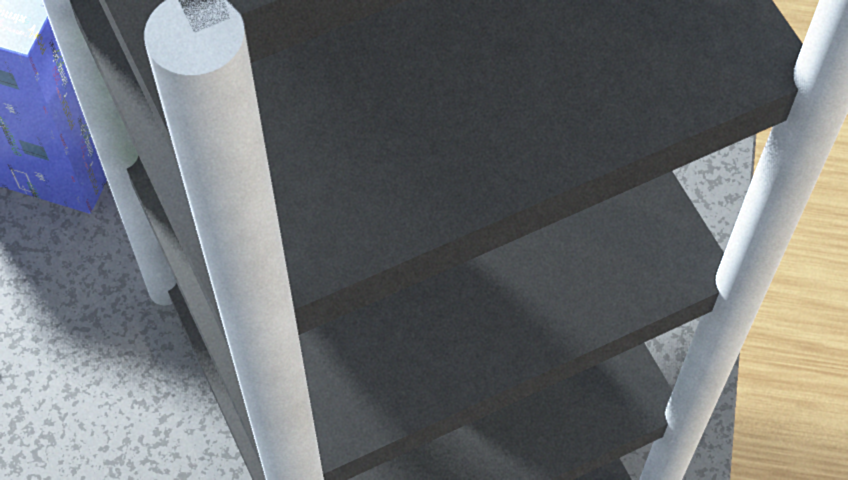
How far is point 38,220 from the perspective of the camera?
0.97 m

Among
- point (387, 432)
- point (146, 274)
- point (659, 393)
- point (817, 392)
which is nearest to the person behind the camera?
point (387, 432)

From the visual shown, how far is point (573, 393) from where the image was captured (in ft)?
2.45

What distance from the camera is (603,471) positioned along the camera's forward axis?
0.88 m

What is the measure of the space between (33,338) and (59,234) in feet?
0.22

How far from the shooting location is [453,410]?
0.59 meters

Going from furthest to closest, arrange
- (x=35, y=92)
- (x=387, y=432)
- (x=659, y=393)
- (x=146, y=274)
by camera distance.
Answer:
(x=146, y=274) → (x=35, y=92) → (x=659, y=393) → (x=387, y=432)

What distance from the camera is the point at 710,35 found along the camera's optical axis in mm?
491

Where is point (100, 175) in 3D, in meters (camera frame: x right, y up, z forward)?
(-0.192, 0.038, 0.967)

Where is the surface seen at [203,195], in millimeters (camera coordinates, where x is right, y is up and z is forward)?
(-49, 10, 362)

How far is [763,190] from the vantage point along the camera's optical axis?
0.54 meters

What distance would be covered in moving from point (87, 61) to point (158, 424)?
10.62 inches

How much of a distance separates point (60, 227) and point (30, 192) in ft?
0.09

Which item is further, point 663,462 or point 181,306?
point 181,306

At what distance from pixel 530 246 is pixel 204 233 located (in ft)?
0.84

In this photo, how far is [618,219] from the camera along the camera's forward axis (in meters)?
0.62

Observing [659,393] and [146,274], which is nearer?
[659,393]

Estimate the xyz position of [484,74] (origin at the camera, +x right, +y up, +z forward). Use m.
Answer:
(0.018, 0.049, 0.485)

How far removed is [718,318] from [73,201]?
46.7 cm

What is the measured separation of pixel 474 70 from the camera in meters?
0.49

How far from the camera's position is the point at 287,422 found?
49.3 cm

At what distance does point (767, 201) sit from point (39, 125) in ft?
1.56
